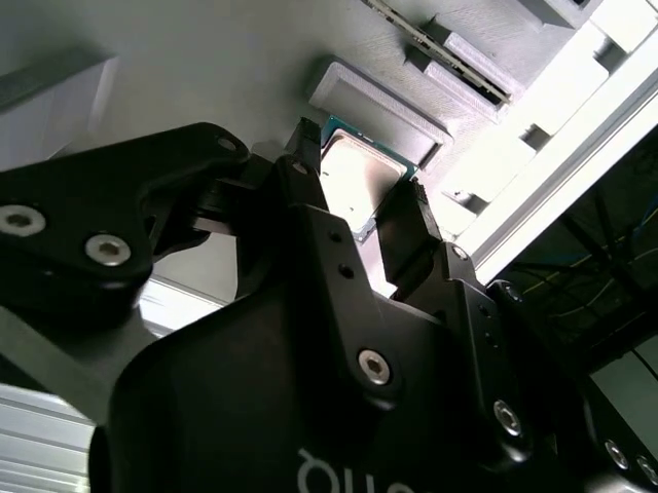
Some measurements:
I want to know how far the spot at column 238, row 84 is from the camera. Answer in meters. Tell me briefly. 0.157 metres or so.
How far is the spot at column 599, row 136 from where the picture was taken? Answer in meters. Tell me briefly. I'd say 0.182 metres.
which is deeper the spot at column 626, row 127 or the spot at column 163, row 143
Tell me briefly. The spot at column 626, row 127 sits farther back.
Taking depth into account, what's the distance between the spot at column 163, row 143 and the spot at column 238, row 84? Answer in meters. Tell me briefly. Roughly 0.072 metres.
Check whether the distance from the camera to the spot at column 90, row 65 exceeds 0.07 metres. yep
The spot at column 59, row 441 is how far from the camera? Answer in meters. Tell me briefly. 0.307 metres.
